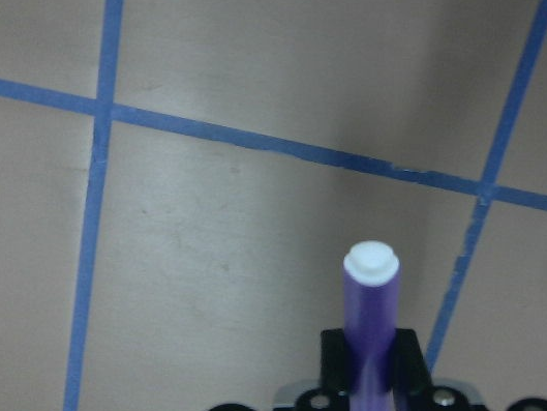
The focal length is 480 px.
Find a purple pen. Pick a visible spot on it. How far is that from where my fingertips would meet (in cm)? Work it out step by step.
Where the fingertips would meet: pixel (367, 359), depth ≈ 16.0 cm
Purple pen: pixel (370, 262), depth ≈ 12.8 cm
Forward = object depth - fingertip depth = 12.8 - 16.0 = -3.2 cm
Right of the fingertips ≈ -0.2 cm
Down from the fingertips ≈ -3.7 cm
Straight-line distance = sqrt(forward^2 + right^2 + down^2) = sqrt((-3.2)^2 + (-0.2)^2 + (-3.7)^2) = 4.9 cm
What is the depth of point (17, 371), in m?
0.331
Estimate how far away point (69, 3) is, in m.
0.267
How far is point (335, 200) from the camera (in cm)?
30.4
